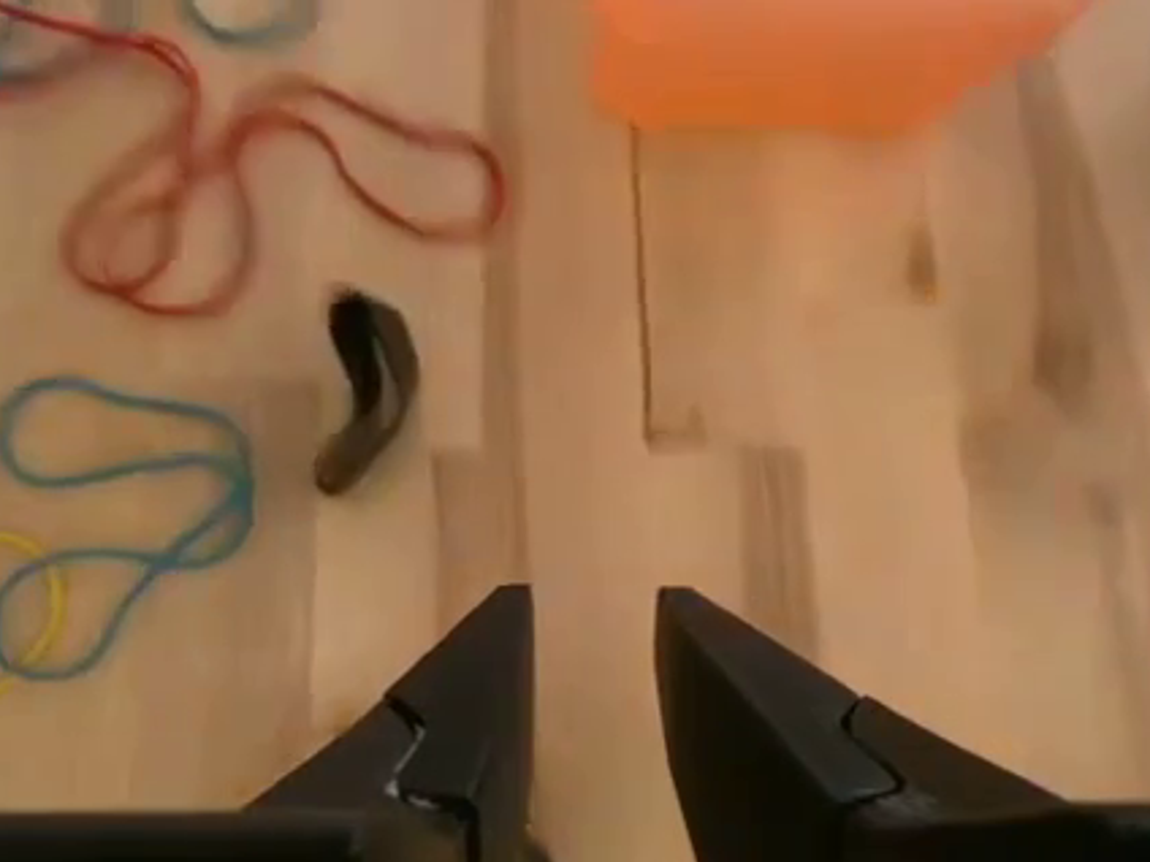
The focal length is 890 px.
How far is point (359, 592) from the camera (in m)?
0.229
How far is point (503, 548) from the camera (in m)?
0.232
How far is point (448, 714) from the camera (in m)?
0.071
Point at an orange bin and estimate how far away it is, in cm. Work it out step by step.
Pixel: (850, 66)
Endpoints: (598, 67), (1010, 67)
Span in the image = 1010 - 598 = 412 px
Physical span ~ 10.7 cm
Distance from the camera = focal length * physical span / span in the image = 890 * 10.7 / 412 = 23.1 cm
